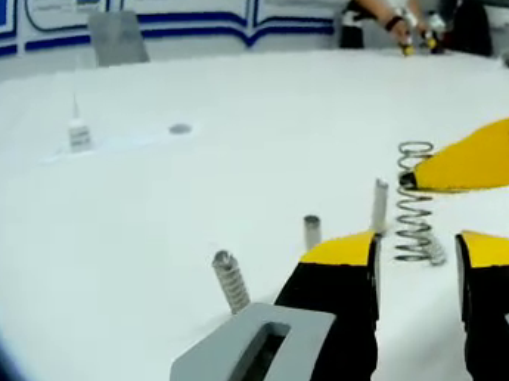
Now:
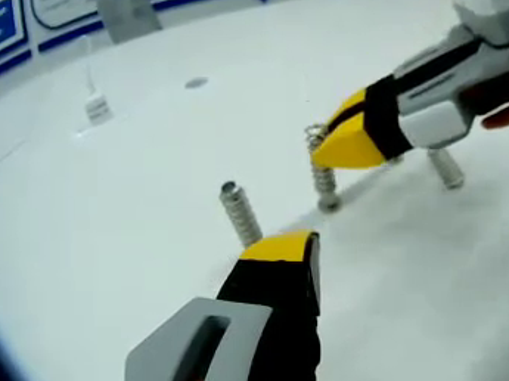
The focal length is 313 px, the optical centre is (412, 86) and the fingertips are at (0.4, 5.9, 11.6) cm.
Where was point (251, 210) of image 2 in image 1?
[241, 279]
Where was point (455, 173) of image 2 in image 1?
[437, 252]
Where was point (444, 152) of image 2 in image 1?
[427, 231]
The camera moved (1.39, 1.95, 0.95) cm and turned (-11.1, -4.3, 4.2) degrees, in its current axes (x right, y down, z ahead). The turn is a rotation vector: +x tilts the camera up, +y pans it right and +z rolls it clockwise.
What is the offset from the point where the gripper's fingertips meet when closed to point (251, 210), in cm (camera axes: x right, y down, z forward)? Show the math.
In image 1: (241, 279)
Lens distortion: too large to triangulate
Estimated depth: about 16.1 cm
Right of the camera: about -9.7 cm
Down from the camera: about 7.5 cm
From the fingertips = (right, down, depth) - fingertips = (-9.7, 7.5, 16.1) - (0.4, 5.9, 11.6) = (-10.1, 1.6, 4.5) cm
Between the fingers? no
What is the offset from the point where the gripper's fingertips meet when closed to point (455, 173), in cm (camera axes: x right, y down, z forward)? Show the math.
In image 1: (437, 252)
Lens distortion: too large to triangulate
Estimated depth: about 24.5 cm
Right of the camera: about 3.5 cm
Down from the camera: about 7.1 cm
From the fingertips = (right, down, depth) - fingertips = (3.5, 7.1, 24.5) - (0.4, 5.9, 11.6) = (3.1, 1.2, 12.9) cm
Between the fingers? no
